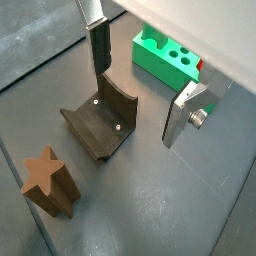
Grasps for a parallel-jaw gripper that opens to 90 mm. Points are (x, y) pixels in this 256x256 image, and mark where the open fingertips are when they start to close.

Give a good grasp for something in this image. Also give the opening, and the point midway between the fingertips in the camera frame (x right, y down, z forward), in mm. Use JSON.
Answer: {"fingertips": [[26, 212], [68, 158]], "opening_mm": 74, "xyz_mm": [-108, 59, 220]}

